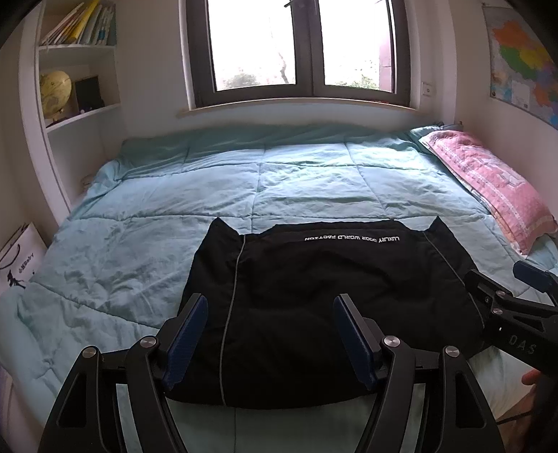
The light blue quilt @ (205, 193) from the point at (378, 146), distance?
roughly 828mm
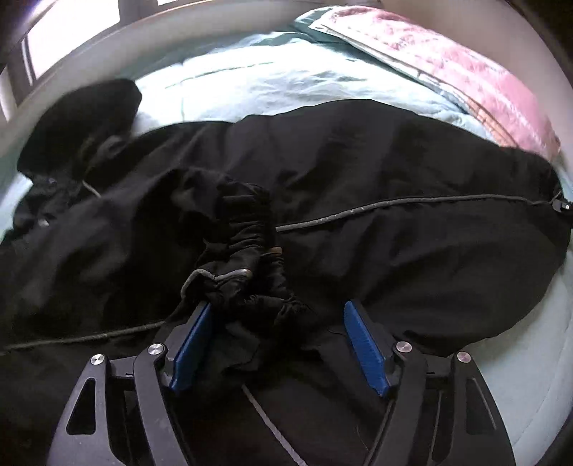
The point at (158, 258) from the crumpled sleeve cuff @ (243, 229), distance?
roughly 57mm
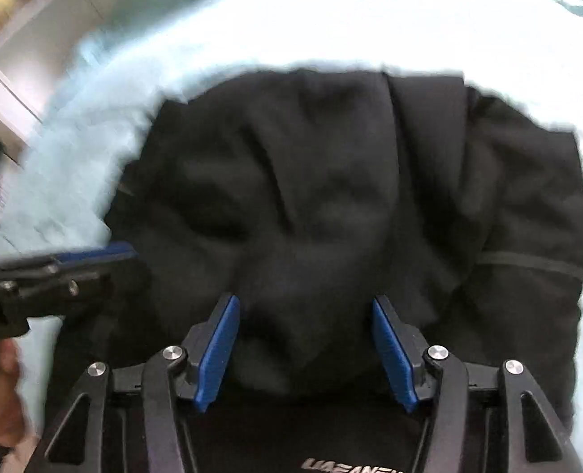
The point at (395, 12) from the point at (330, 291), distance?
roughly 478mm
